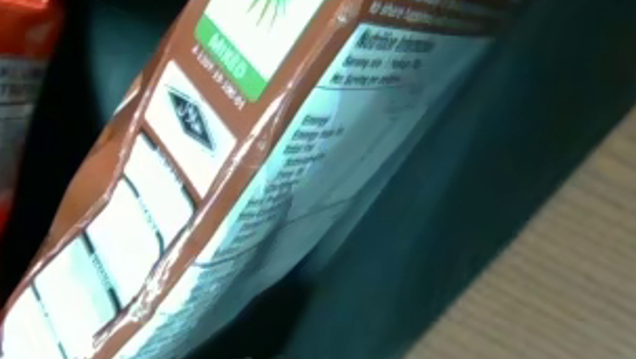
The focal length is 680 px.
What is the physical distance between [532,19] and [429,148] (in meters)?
0.035

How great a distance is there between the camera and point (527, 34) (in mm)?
143

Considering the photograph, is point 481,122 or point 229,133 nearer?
point 229,133

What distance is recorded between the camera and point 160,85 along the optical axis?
0.108m

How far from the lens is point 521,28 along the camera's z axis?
0.468ft

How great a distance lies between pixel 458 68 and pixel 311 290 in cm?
7.3

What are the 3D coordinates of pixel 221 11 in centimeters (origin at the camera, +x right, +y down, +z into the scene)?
(-1.5, -2.5, 10.1)

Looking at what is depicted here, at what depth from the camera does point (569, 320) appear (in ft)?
0.624

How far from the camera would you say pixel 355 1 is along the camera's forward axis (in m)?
0.092

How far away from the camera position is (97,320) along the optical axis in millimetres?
120

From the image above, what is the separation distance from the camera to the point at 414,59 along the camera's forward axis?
0.116 metres

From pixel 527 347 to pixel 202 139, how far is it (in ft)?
0.425

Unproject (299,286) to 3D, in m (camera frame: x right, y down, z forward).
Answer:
(-0.005, 0.028, 0.180)

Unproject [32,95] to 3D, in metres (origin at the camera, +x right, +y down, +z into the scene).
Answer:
(-0.061, -0.018, 0.140)

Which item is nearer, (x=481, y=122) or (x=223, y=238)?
(x=223, y=238)

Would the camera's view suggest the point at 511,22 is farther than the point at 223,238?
Yes

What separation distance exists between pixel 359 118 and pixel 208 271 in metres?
0.037

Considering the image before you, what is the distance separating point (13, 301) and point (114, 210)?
3.4 cm

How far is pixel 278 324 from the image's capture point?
7.28 inches

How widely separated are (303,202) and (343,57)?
3.7 centimetres

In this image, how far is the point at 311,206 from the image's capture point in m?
0.134
